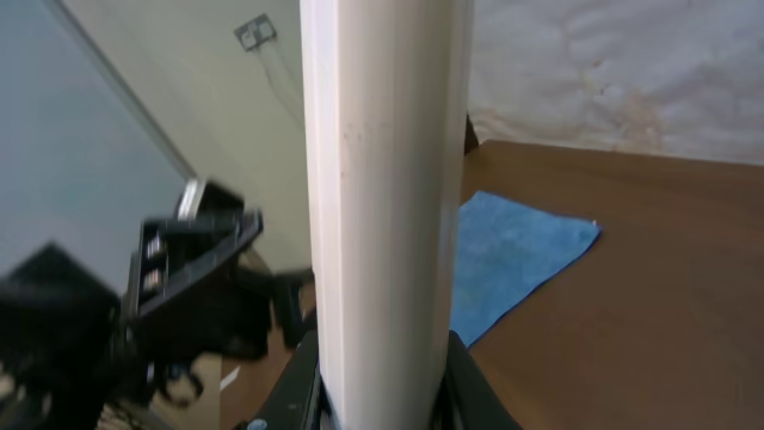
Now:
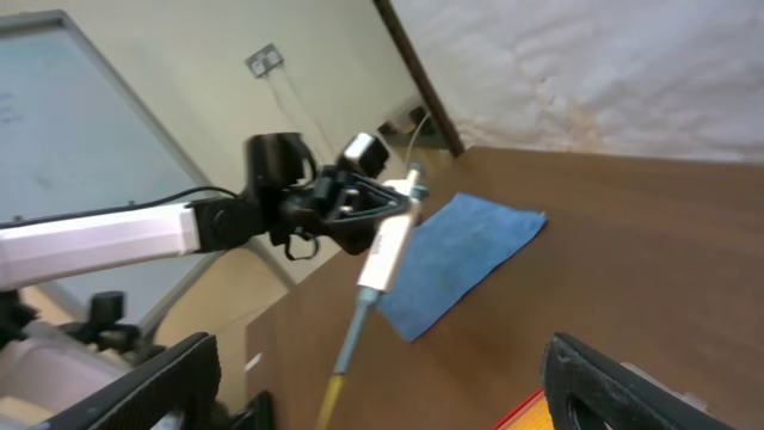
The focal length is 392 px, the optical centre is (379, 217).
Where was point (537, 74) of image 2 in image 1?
[590, 57]
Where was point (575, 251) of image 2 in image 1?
[648, 272]
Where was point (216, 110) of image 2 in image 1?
[199, 84]
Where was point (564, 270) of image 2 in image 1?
[636, 296]
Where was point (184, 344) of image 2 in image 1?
on the gripper
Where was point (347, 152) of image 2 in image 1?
moved
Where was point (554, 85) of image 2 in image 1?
[610, 71]
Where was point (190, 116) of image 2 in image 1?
[169, 88]
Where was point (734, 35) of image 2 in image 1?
out of view
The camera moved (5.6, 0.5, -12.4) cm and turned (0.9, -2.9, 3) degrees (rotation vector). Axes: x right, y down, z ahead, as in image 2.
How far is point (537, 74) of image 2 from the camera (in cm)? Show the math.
In image 1: (590, 57)
Lens distortion: small
Corrected for the turn = (590, 57) rotated by (-0.9, 2.9, -3) degrees = (606, 48)
Parallax in x = 606 − 537 = 69 px
Pixels from centre = 606 − 379 = 227 px
Depth = (focal length × move right − pixels from centre × move ahead) ÷ parallax = (392 × 5.6 − 227 × (-12.4)) ÷ 69 = (2195.2 − (-2814.8)) ÷ 69 = 5010 ÷ 69 = 72.6 cm
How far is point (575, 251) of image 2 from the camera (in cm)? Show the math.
In image 1: (648, 272)
Lens distortion: small
Corrected for the turn = (648, 272) rotated by (-0.9, 2.9, -3) degrees = (682, 265)
Parallax in x = 682 − 575 = 107 px
Pixels from centre = 682 − 379 = 303 px
Depth = (focal length × move right − pixels from centre × move ahead) ÷ parallax = (392 × 5.6 − 303 × (-12.4)) ÷ 107 = (2195.2 − (-3757.2)) ÷ 107 = 5952.4 ÷ 107 = 55.6 cm
